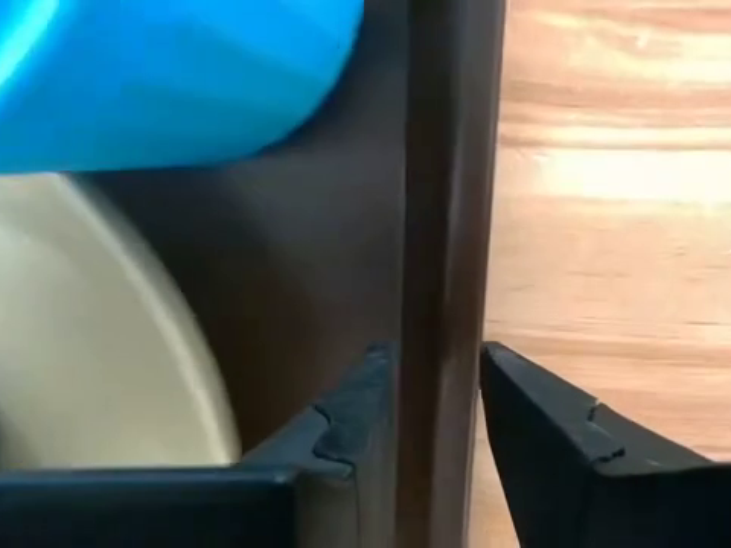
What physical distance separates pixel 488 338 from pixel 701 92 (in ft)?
0.27

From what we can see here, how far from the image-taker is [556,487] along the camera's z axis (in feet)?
0.21

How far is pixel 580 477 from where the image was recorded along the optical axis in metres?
0.06

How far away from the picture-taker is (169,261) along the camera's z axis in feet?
0.49

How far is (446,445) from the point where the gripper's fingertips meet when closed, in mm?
45

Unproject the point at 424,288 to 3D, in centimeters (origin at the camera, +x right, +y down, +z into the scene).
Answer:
(1.6, 0.4, 13.6)

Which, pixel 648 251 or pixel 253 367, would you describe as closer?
pixel 648 251

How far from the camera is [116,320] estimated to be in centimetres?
14.5

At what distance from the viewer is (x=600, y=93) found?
121 mm

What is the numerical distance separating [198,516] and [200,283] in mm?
119

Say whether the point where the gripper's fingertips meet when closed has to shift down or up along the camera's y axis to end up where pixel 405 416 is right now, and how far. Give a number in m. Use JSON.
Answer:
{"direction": "down", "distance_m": 0.022}

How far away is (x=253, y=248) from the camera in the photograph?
0.473 ft

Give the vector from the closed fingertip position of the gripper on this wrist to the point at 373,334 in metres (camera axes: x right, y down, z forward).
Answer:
(-0.015, -0.002, 0.032)

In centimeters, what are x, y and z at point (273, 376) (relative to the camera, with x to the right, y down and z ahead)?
(-2.7, 3.1, 14.9)

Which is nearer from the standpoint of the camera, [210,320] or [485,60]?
[485,60]

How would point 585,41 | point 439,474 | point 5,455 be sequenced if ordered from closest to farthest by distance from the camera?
point 585,41 → point 439,474 → point 5,455

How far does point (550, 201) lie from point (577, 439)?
0.08 metres

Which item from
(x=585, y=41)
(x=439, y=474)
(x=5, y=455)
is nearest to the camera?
(x=585, y=41)

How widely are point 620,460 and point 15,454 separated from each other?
185mm

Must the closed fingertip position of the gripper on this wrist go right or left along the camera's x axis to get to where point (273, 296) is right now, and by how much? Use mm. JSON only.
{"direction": "left", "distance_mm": 44}

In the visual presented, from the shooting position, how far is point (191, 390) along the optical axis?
0.444ft

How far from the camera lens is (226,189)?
14.3 cm

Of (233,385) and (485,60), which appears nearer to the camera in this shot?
(485,60)

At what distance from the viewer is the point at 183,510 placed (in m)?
0.04

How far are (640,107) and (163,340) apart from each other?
0.14 metres

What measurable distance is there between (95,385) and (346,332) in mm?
78

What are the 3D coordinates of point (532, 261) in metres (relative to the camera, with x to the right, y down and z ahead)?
(0.046, -0.004, 0.133)
